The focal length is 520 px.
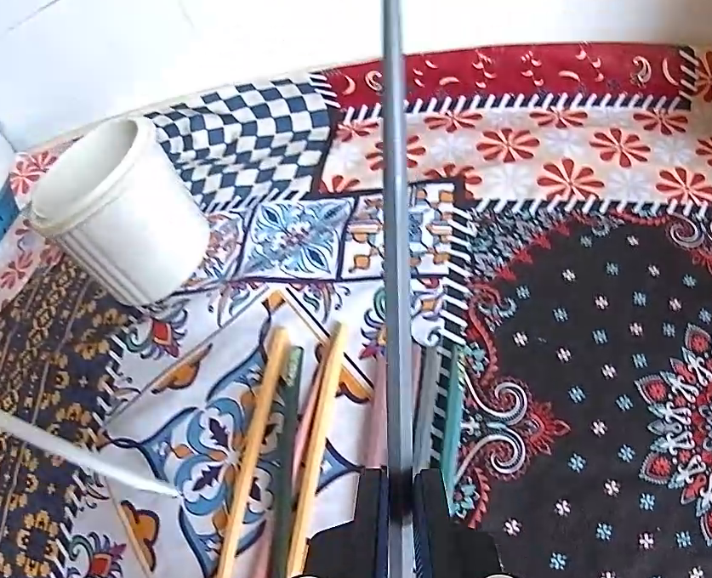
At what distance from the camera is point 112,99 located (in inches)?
16.35

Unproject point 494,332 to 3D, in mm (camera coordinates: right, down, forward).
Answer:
(67, 21, 248)

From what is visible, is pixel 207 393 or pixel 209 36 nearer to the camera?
pixel 207 393

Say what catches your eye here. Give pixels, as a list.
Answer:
- slim grey-blue chopstick (395, 179)

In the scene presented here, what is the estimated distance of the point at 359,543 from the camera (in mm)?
88

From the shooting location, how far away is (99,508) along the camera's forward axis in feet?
0.818

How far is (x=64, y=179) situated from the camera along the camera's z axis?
0.986ft

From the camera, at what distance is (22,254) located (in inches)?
16.29

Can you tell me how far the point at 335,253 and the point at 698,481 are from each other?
0.731 ft

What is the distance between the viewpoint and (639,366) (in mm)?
216

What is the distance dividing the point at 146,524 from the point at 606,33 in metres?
0.404

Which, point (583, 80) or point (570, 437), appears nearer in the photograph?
point (570, 437)

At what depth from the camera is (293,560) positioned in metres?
0.203

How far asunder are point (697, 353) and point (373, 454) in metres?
0.162

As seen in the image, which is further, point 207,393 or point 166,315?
point 166,315

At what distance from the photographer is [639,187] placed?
0.912 feet

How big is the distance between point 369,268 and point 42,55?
1.185 ft

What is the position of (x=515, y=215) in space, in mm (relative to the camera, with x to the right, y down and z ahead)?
(90, -44, 290)
